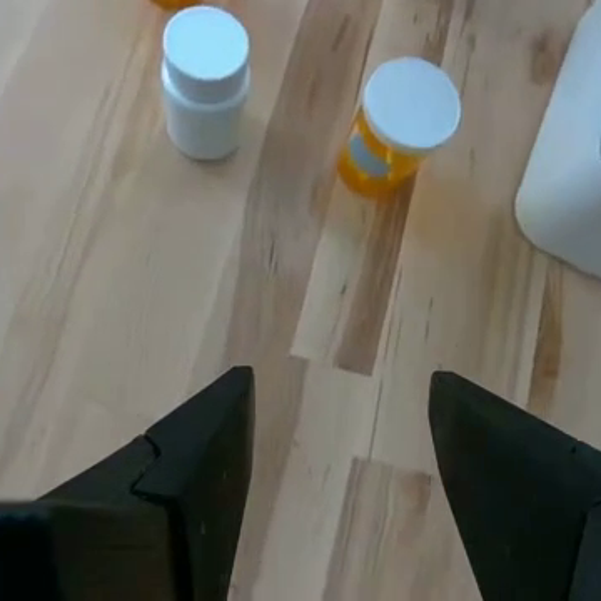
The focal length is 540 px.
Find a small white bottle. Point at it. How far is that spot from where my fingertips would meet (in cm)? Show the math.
Where the fingertips would meet: pixel (351, 400), depth ≈ 11.0 cm
Small white bottle: pixel (206, 39), depth ≈ 22.6 cm
Ahead = object depth − fingertip depth = 22.6 − 11.0 = 11.6 cm
Right of the fingertips ≈ -5.0 cm
Down from the fingertips ≈ -13.1 cm
Straight-line distance = √(ahead² + right² + down²) = √(11.6² + (-5.0)² + (-13.1)²) = 18.2 cm
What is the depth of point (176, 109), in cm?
25.1
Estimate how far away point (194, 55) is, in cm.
22.4
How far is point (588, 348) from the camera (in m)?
0.31
